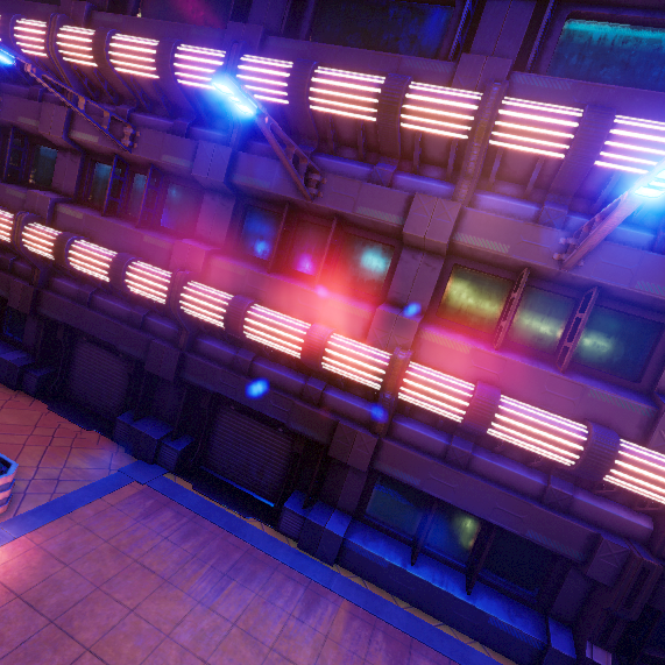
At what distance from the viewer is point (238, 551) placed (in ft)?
24.4

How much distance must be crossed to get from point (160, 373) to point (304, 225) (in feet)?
16.1

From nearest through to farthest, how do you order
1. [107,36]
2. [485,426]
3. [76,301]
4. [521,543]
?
[485,426] → [521,543] → [107,36] → [76,301]

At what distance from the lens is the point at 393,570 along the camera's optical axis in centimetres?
742

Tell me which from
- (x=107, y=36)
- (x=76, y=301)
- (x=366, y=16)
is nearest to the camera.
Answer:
(x=366, y=16)

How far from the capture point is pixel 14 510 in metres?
6.89

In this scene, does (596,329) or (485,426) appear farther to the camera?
(596,329)

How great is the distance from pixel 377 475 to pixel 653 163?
733cm

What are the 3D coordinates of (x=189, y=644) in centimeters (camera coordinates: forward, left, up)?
(545, 211, -462)

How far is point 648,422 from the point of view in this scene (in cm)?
592

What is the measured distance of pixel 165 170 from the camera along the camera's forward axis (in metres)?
9.39

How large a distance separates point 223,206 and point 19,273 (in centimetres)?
693

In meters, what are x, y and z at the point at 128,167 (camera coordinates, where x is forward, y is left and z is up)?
(10.01, 5.26, 4.27)

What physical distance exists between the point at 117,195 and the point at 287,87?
221 inches

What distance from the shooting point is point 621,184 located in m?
5.98

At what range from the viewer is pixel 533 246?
6429 millimetres

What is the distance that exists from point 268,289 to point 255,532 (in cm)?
530

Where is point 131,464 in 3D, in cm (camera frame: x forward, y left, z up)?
(908, 484, -319)

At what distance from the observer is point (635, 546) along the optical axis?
19.8ft

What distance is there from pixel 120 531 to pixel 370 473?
197 inches

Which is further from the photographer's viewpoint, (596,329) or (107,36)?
(107,36)

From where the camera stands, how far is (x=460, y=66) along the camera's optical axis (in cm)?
663
